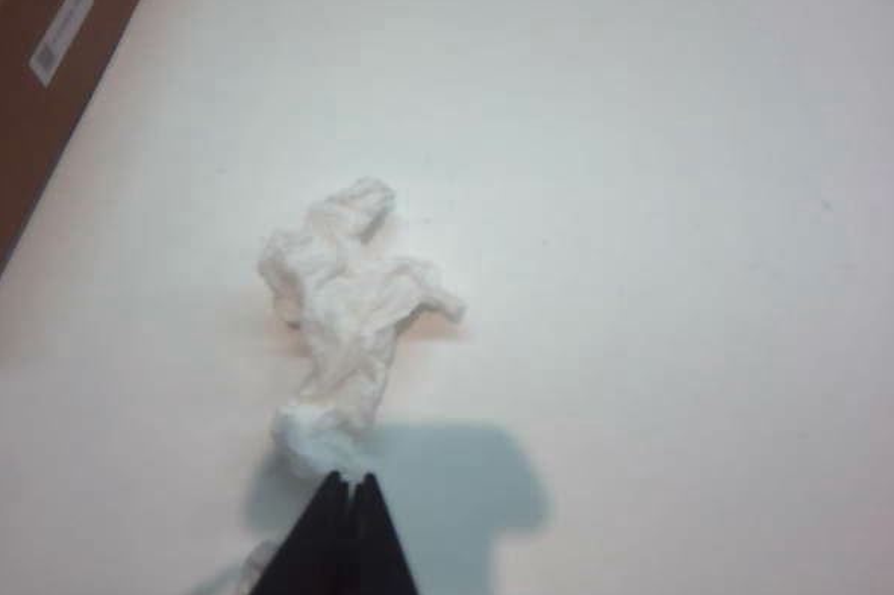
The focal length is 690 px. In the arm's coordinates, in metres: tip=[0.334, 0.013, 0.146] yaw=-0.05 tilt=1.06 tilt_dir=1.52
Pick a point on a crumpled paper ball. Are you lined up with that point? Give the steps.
Crumpled paper ball: at (349, 312)
Spot straight below the gripper: (384, 563)
Offset right in the image ≈ -0.012 m
Offset up in the image ≈ 0.064 m
Image right, in the arm's axes = (cos(yaw), sin(yaw)) = (cos(-0.05), sin(-0.05)) = (0.999, -0.050)
Image up, in the arm's axes = (-sin(yaw), cos(yaw)) = (0.050, 0.999)
Move = offset right × image right + offset up × image up = -0.012 × (0.999, -0.050) + 0.064 × (0.050, 0.999) = (-0.009, 0.065) m
Goal = tip + move = (0.334, 0.013) + (-0.009, 0.065) = (0.325, 0.078) m
Distance to move = √((-0.009)² + 0.065²) = 0.066 m
Lined up (within 0.02 m)? 0.066 ≥ 0.02, so no
